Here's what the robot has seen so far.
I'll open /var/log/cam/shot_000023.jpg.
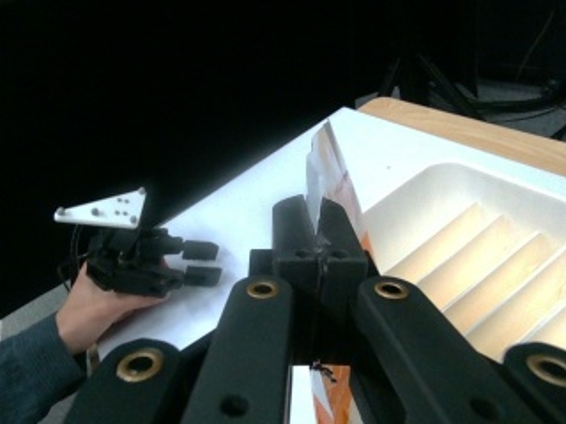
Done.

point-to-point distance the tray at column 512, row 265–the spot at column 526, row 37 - 55.2 inches
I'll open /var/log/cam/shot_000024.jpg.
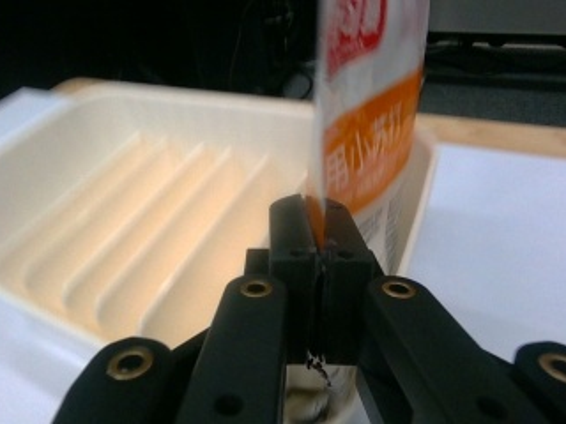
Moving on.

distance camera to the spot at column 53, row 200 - 9.9 inches
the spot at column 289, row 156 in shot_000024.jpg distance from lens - 9.0 inches
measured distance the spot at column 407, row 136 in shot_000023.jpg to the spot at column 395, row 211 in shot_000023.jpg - 9.4 inches
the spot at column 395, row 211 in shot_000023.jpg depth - 13.4 inches
